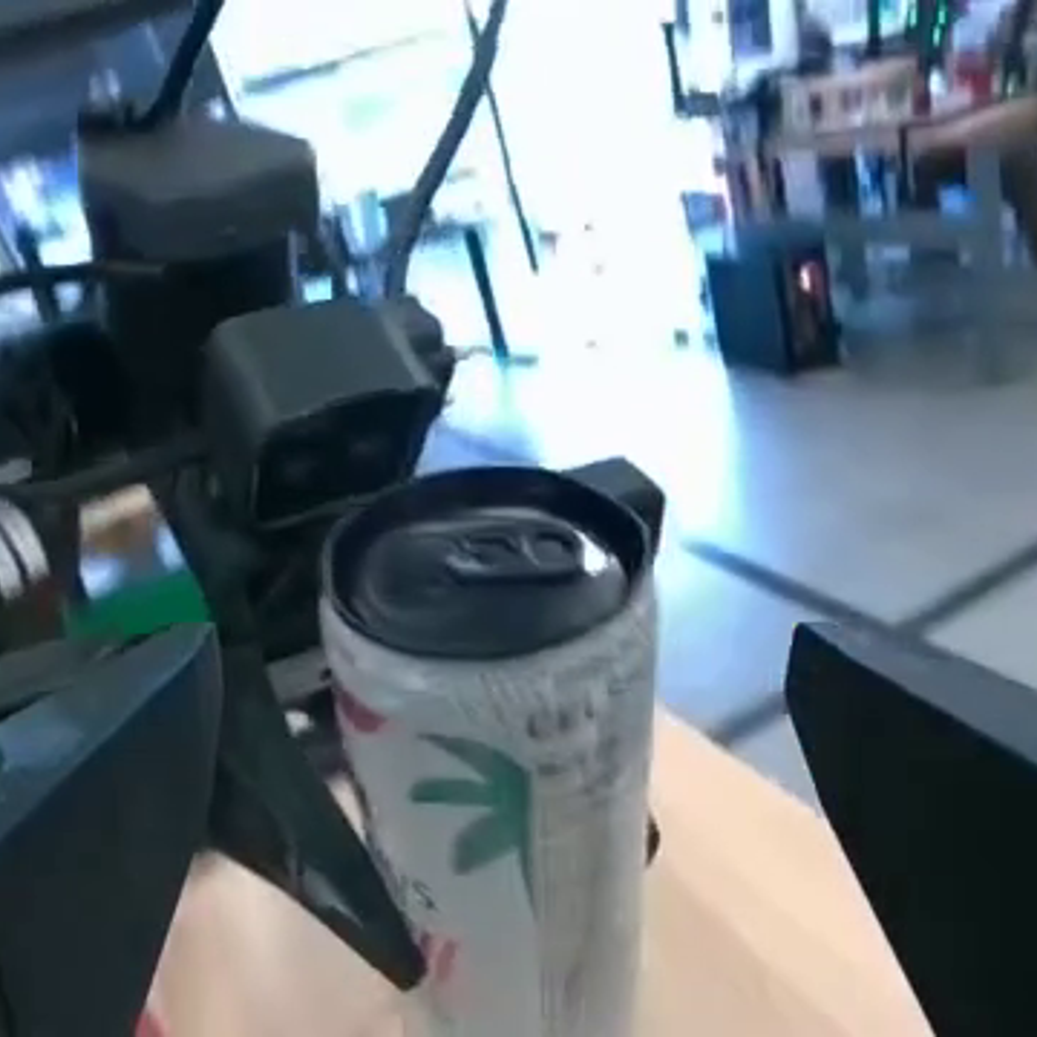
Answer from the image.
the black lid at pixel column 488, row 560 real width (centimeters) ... 5.4
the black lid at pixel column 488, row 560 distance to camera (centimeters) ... 15.7
